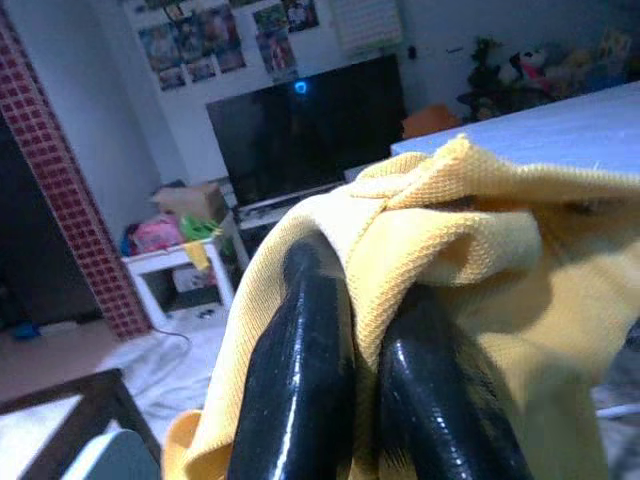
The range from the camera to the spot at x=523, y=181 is 7.7 centimeters.
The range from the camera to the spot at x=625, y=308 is 10.1 centimeters.
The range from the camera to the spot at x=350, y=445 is 5.8 centimeters.
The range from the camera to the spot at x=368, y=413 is 6.5 centimeters.
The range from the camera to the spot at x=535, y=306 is 9.7 centimeters.
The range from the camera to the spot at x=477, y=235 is 6.9 centimeters.
